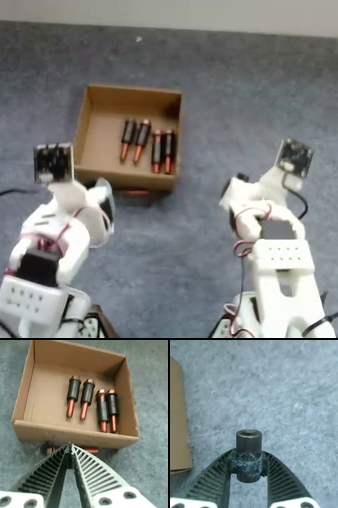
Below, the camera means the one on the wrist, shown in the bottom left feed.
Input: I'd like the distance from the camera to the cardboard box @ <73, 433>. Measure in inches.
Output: Estimated at 7.2in.
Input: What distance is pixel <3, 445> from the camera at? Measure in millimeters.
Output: Roughly 202mm from the viewpoint.
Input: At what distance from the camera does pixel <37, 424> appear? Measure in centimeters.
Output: Pixel <37, 424> sits about 16.9cm away.
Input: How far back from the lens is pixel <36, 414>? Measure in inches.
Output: Its depth is about 9.0in.
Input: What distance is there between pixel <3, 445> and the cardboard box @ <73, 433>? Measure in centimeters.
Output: About 9.6cm, straight-line.
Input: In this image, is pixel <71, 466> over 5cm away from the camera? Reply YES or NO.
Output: YES
